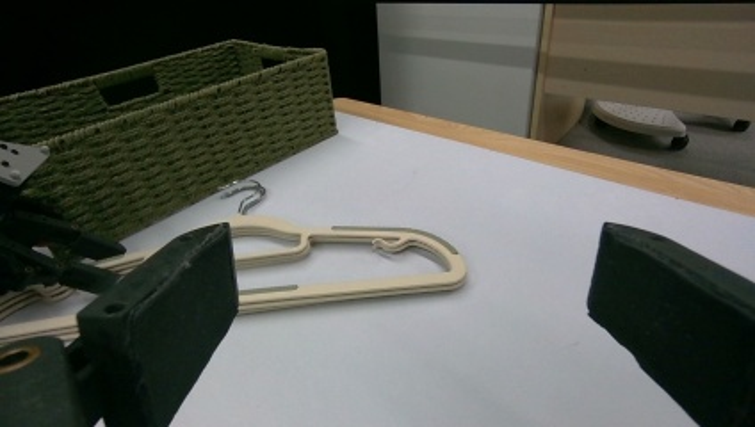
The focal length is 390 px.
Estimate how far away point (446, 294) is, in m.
0.305
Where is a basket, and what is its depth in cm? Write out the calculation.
Position in the image: (159, 128)
Opposite edges: (35, 174), (332, 100)
Size in the image = √((332 - 35)² + (174 - 100)²) = 306 px
True size ≈ 34.4 cm
Distance from the camera = focal length × true size / size in the image = 390 × 34.4 / 306 = 43.8 cm
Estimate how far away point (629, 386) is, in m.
0.229
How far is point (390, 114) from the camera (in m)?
0.675
